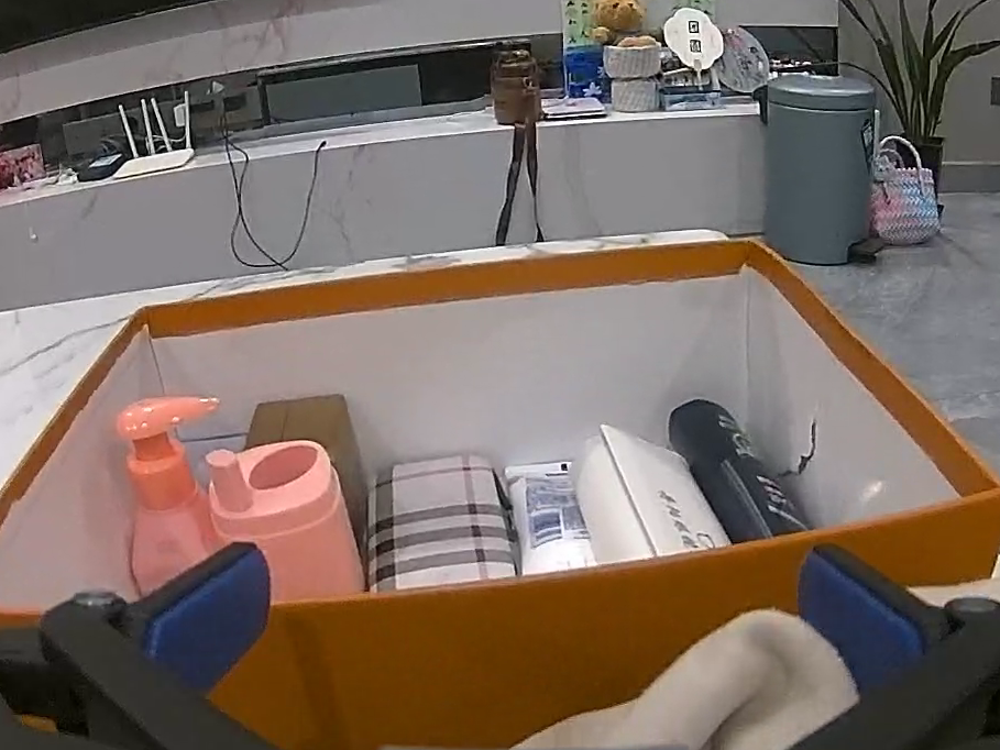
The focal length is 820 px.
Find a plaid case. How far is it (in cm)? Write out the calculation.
Location: (441, 519)
Opposite edges: (371, 531), (510, 512)
Span in the image = sqrt((510 - 371)**2 + (531 - 512)**2) = 140 px
Physical span ~ 6.1 cm
Depth = focal length * physical span / span in the image = 820 * 6.1 / 140 = 35.7 cm
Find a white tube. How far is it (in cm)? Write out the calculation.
Location: (551, 519)
Opposite edges: (516, 522), (581, 513)
Span in the image = sqrt((581 - 516)**2 + (522 - 513)**2) = 66 px
Physical span ~ 3.0 cm
Depth = focal length * physical span / span in the image = 820 * 3.0 / 66 = 37.3 cm
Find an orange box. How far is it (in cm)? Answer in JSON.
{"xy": [551, 651], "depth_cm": 18.3}
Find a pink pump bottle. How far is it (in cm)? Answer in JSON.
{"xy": [161, 486], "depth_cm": 28.7}
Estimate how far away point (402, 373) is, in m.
0.374
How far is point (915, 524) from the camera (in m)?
0.180
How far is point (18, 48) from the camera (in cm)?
169.7
